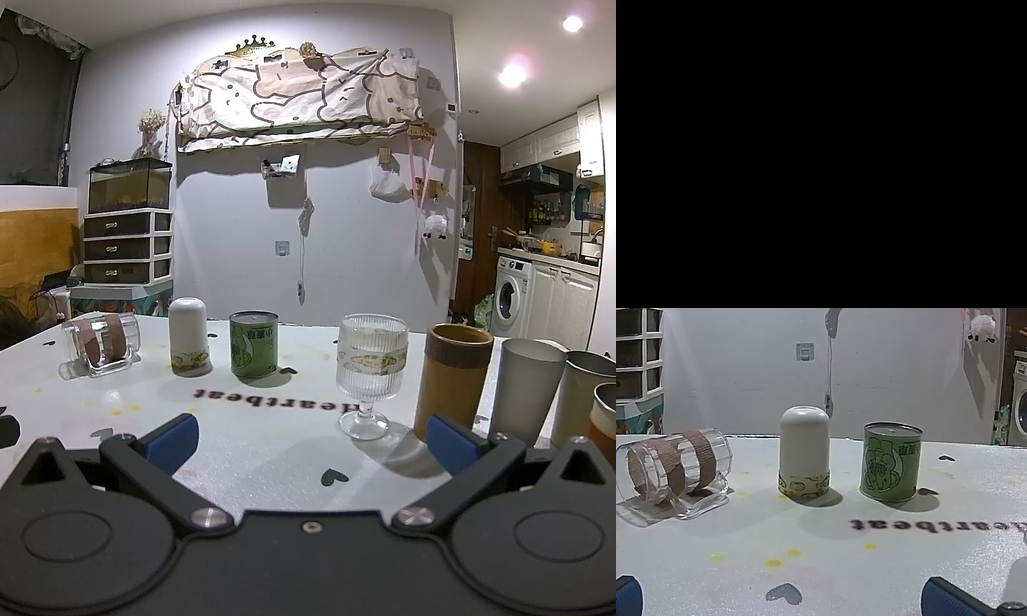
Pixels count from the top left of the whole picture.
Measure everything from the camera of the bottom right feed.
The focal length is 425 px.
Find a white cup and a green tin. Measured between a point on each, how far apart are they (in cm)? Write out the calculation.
White cup: at (804, 460), depth ≈ 50.3 cm
Green tin: at (892, 460), depth ≈ 48.3 cm
Difference in the image plane ≈ 10.2 cm
Depth difference = 50.3 - 48.3 = 2.0 cm
Distance = sqrt(difference in the image plane^2 + depth difference^2) = sqrt(10.2^2 + 2.0^2) = 10.4 cm
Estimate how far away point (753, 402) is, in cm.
135.7
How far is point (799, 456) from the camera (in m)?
0.50
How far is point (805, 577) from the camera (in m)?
0.35
